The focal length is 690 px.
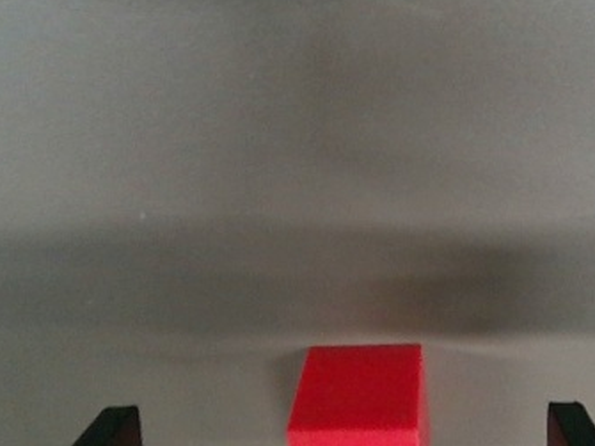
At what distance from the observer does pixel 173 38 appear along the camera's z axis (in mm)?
177

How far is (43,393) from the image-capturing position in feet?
0.811

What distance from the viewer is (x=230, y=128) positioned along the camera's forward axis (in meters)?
0.187

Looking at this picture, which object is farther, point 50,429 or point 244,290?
point 50,429

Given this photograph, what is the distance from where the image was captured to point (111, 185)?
0.202 metres

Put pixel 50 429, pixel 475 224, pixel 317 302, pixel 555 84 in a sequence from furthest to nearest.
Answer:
pixel 50 429, pixel 317 302, pixel 475 224, pixel 555 84

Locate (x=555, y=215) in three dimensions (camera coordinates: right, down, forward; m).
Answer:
(0.070, -0.002, 0.180)

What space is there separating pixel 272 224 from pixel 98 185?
5.0 cm

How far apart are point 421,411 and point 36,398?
5.24 inches

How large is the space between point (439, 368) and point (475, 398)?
16 millimetres

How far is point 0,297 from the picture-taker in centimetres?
23.0

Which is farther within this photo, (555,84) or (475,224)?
(475,224)

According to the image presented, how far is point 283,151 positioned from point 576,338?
10.2 cm

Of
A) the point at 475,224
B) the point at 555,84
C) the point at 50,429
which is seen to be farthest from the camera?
the point at 50,429

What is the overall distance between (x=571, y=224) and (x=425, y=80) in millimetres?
57

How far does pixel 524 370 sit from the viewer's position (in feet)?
0.680

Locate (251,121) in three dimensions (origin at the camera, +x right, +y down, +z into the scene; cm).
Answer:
(-1.2, -2.7, 18.4)

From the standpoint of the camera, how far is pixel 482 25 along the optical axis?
160 millimetres

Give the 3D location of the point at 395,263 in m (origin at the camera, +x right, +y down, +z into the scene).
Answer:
(0.028, 0.012, 0.198)

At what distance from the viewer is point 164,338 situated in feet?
0.743

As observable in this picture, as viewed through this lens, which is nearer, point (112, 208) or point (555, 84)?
point (555, 84)

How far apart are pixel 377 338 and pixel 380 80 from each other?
8.2 cm

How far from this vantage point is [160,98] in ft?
0.611
